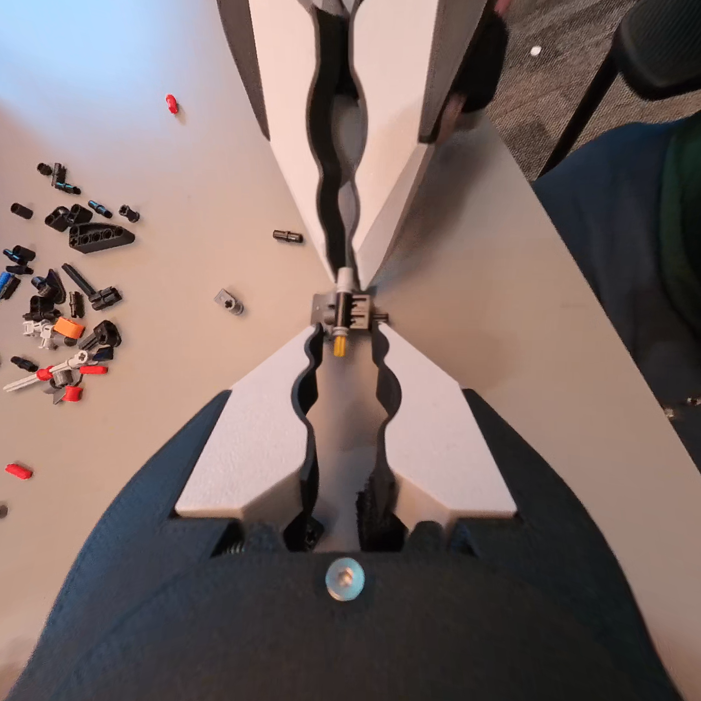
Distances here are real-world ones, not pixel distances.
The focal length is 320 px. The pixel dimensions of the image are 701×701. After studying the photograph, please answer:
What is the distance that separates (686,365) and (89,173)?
39.0 cm

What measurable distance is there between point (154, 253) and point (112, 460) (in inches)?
4.79

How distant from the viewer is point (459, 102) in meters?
0.118

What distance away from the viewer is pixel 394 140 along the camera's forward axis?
10.8 cm

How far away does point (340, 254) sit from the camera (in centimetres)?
15.0

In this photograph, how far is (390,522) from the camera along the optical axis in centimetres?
14.1

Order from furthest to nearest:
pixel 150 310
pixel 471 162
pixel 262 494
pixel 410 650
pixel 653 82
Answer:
pixel 653 82
pixel 150 310
pixel 471 162
pixel 262 494
pixel 410 650

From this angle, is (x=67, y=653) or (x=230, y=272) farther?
(x=230, y=272)

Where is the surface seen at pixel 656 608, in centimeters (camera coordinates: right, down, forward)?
(11.7, 9.9, 11.9)

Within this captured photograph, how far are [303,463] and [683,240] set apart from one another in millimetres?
255

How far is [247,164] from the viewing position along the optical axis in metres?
0.189

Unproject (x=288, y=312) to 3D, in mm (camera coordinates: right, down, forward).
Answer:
(-33, -20, 169)

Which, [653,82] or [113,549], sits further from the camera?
[653,82]

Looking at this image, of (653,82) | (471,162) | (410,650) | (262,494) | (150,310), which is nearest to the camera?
(410,650)

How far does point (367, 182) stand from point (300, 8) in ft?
0.172

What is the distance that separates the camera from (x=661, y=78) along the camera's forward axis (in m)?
0.212

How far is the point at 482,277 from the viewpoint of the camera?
153 millimetres

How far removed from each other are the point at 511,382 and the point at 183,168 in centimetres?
22.3

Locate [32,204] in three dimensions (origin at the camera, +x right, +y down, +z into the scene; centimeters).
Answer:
(-21.5, -9.8, 21.5)

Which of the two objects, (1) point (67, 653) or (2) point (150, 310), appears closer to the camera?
(1) point (67, 653)

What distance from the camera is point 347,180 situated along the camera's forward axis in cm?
16.0

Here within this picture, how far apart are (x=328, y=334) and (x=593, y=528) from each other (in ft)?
0.393

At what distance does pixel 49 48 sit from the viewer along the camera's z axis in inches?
9.37
